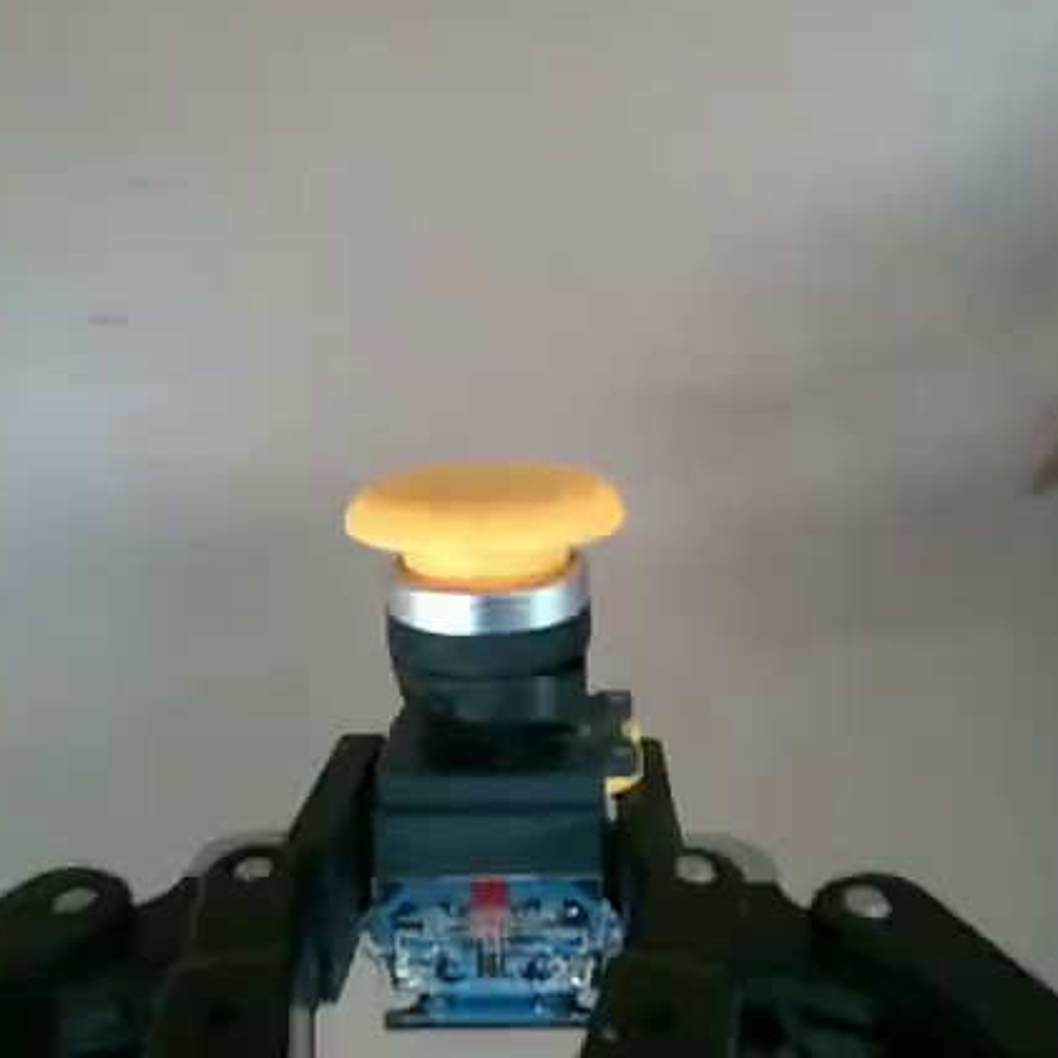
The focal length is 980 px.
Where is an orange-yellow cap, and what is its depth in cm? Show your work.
Position in the image: (476, 529)
Edge pixels: (345, 527), (619, 527)
Size in pixels = 619 - 345 = 274 px
True size ≈ 3.7 cm
Depth = focal length × true size / size in pixels = 980 × 3.7 / 274 = 13.2 cm
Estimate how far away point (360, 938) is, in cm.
13.6
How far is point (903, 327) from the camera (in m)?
0.259
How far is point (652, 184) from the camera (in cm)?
25.6
